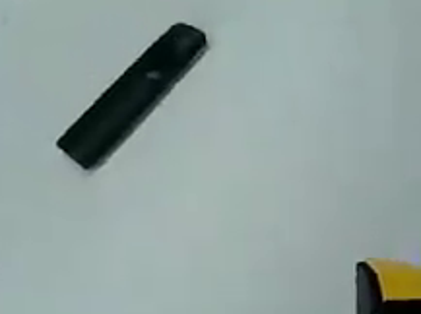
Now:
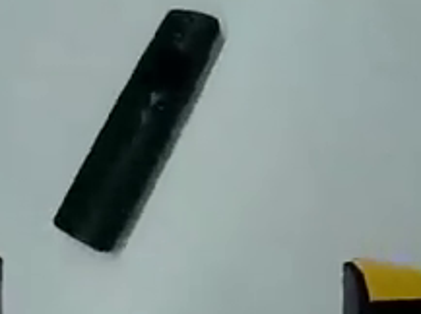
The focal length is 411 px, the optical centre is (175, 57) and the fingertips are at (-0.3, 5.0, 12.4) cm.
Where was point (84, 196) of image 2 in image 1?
[82, 131]
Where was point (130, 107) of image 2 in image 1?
[131, 79]
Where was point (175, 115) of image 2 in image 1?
[159, 90]
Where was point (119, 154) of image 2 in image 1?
[114, 109]
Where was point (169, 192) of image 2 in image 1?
[141, 140]
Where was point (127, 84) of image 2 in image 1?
[133, 64]
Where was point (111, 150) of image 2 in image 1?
[109, 105]
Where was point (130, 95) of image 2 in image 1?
[133, 71]
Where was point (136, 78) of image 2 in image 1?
[140, 61]
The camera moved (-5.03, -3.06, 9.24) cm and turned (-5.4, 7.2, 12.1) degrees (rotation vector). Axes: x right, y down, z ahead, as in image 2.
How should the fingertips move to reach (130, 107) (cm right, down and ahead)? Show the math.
Match in image 1: (131, 79)
Lens distortion: small
Without the rotation = (131, 79) rotated by (5.4, -7.2, -12.1) degrees = (80, 55)
Shift in y = 55 - 107 = -52 px
Pixels from centre = 55 - 57 = -2 px
Depth = (focal length * move down - pixels from centre * move ahead) / shift = (411 * (-3.06) - (-2) * 9.24) / (-52) = (-1257.66 - (-18.48)) / (-52) = -1239.18 / (-52) = 23.8 cm
Right of the camera = (x - centre x) * depth / focal length = (130 - 175) * 23.8 / 411 = -2.6 cm
Down from the camera = (y - centre y) * depth / focal length = (107 - 57) * 23.8 / 411 = 2.9 cm
From the fingertips = (right, down, depth) - fingertips = (-2.6, 2.9, 23.8) - (-0.3, 5.0, 12.4) = (-2.3, -2.1, 11.4) cm
If I closed now, would that point be between the fingertips? no
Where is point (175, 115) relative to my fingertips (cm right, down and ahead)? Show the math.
Match in image 1: (159, 90)
Lens distortion: small
Without the rotation = (159, 90) rotated by (5.4, -7.2, -12.1) degrees = (111, 60)
Shift in x = 111 - 175 = -64 px
Pixels from centre = 111 - 175 = -64 px
Depth = (focal length * move right - pixels from centre * move ahead) / shift = (411 * (-5.03) - (-64) * 9.24) / (-64) = (-2067.33 - (-591.36)) / (-64) = -1475.97 / (-64) = 23.1 cm
Right of the camera = (x - centre x) * depth / focal length = (175 - 175) * 23.1 / 411 = 0.0 cm
Down from the camera = (y - centre y) * depth / focal length = (115 - 57) * 23.1 / 411 = 3.3 cm
From the fingertips = (right, down, depth) - fingertips = (0.0, 3.3, 23.1) - (-0.3, 5.0, 12.4) = (0.3, -1.7, 10.7) cm
If I closed now, would that point be between the fingertips? no
